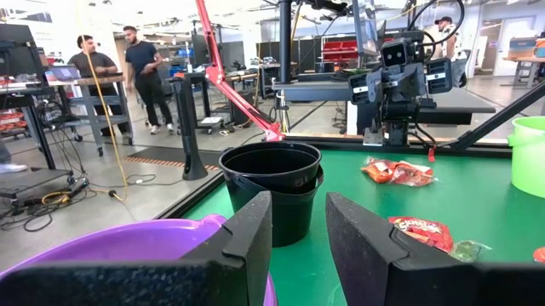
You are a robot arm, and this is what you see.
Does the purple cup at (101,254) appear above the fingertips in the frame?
No.
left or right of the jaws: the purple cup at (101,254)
Left.
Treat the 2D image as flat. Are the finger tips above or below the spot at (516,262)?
Above.
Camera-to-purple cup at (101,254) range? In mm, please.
192 millimetres.
